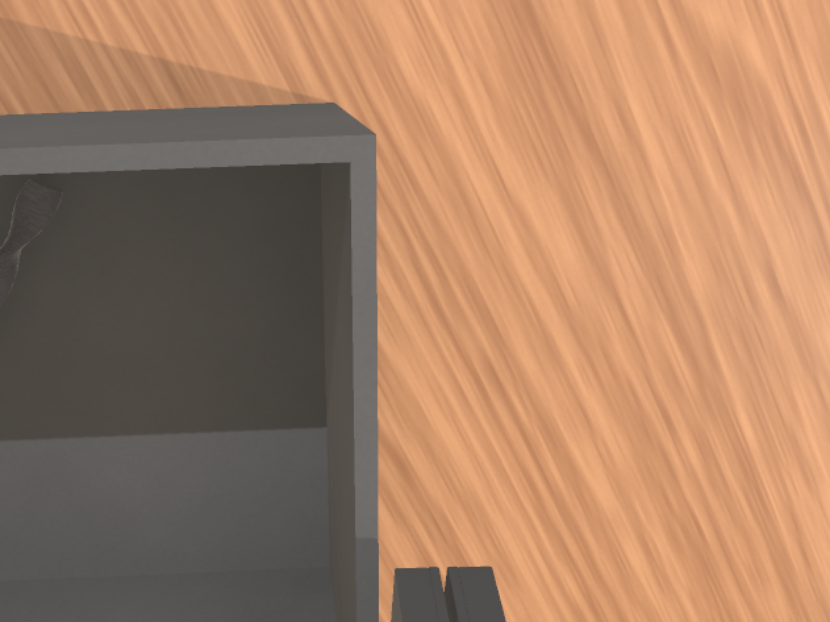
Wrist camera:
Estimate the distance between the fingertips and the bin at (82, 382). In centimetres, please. 9.2cm
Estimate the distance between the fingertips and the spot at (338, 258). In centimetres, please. 5.1cm
